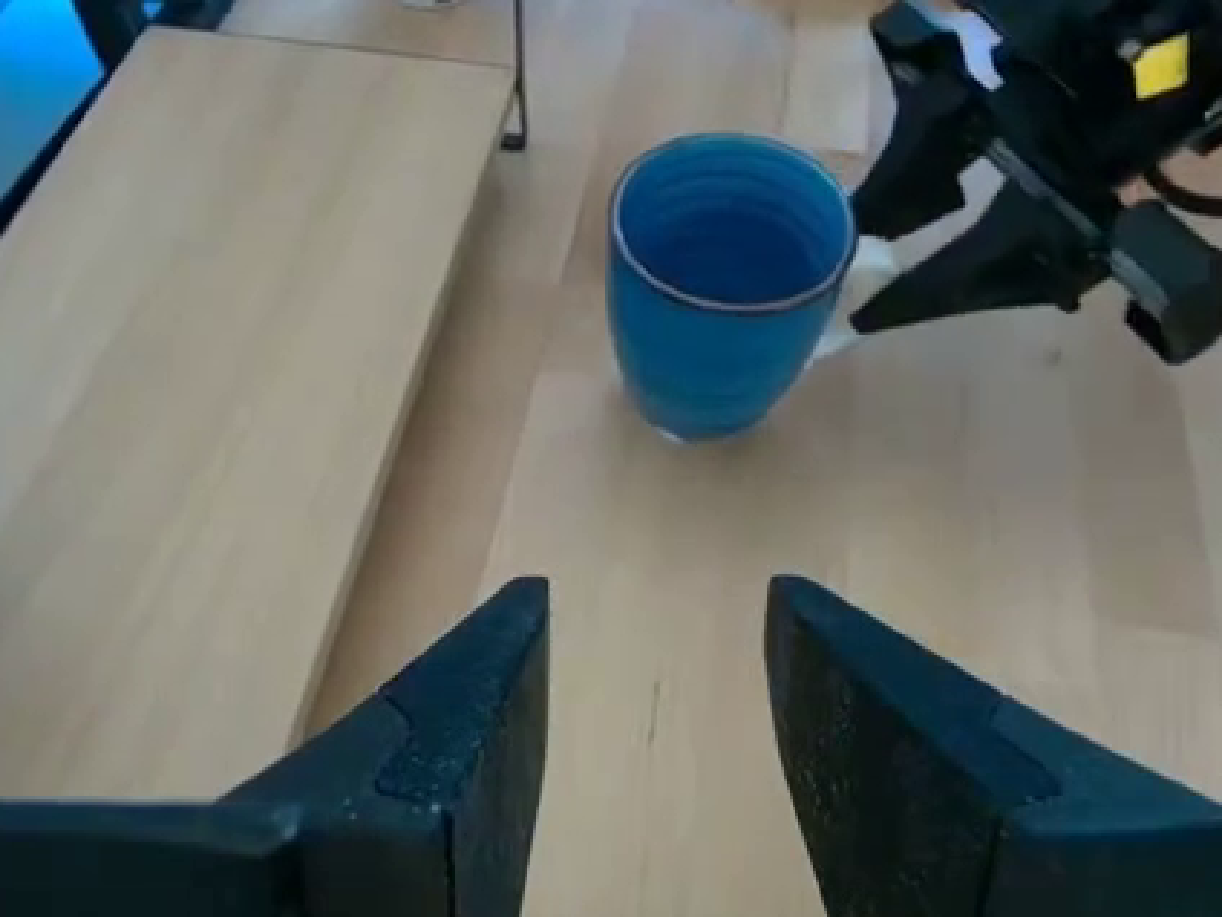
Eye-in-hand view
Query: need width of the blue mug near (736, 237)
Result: The blue mug near (736, 237): about 7.9 cm.
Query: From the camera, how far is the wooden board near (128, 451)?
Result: It's about 34.5 cm away.
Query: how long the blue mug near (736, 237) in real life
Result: Probably 11.2 cm.
